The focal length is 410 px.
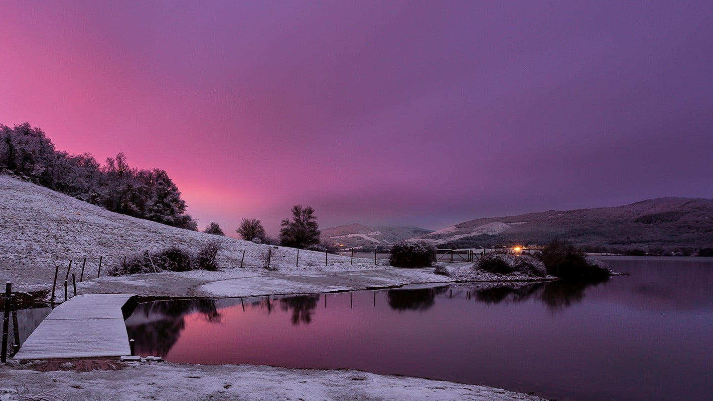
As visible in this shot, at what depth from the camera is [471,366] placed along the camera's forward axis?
1121 centimetres

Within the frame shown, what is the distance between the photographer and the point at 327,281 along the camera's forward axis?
30.5 meters

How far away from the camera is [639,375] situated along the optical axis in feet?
35.0

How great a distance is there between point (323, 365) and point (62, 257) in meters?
25.2

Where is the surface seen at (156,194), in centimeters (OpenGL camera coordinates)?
(-2763, 80, -5907)

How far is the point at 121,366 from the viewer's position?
878 centimetres

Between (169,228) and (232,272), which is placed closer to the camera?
(232,272)

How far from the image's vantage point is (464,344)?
45.3 feet

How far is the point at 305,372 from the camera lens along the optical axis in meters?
9.66

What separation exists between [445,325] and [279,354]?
7842 mm

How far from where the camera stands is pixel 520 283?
36835mm

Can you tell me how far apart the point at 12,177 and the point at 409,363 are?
171ft

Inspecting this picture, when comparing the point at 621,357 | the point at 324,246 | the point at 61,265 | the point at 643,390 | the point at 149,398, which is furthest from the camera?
the point at 324,246

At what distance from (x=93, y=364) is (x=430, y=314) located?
14523mm

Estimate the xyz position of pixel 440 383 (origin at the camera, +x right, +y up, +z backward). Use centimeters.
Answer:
(190, -409, -907)

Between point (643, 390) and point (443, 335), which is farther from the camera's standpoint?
point (443, 335)

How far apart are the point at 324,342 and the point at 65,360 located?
23.1 ft

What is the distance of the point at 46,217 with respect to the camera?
35.7m

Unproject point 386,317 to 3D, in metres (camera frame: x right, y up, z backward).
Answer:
(1.44, -5.37, -18.82)

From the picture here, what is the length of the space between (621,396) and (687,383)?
280 centimetres

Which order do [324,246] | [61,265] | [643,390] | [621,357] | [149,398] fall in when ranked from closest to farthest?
[149,398]
[643,390]
[621,357]
[61,265]
[324,246]

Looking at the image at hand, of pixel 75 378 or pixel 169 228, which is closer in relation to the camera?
pixel 75 378

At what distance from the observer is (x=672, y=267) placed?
62317 millimetres
